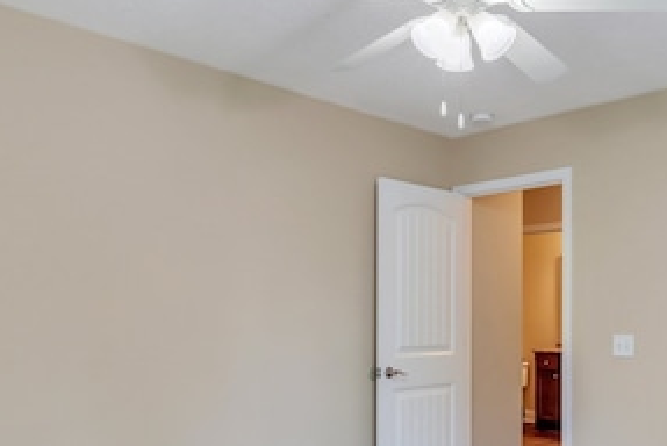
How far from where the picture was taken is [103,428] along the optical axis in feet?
9.46

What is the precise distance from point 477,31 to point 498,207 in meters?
2.70

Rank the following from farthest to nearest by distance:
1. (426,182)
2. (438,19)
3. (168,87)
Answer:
(426,182) > (168,87) > (438,19)

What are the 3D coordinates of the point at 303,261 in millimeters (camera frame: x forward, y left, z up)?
(3647, 141, -219)

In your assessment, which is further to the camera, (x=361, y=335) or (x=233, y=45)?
(x=361, y=335)

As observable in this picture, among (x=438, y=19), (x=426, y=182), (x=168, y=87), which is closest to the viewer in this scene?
(x=438, y=19)

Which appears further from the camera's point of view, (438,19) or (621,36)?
(621,36)

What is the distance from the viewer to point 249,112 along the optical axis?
11.6 feet

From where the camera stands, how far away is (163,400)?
10.1 feet

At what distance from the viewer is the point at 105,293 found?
9.73ft

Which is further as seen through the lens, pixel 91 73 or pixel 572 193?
pixel 572 193

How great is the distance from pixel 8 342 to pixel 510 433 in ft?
10.7

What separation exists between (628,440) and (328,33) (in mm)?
2484

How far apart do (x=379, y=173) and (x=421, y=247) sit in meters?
0.50

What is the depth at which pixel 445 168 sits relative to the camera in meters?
4.45

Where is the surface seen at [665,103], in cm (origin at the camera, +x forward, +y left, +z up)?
(335, -170, 60)

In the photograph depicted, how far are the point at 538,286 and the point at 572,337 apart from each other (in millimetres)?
3584

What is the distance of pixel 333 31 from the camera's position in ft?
9.48

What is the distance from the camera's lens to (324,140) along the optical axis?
3.81 metres

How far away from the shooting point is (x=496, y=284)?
4.58 m

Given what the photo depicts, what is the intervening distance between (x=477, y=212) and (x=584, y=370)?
140 cm

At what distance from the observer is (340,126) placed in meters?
3.89

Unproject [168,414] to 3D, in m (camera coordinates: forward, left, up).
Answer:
(3.07, 0.73, -0.88)
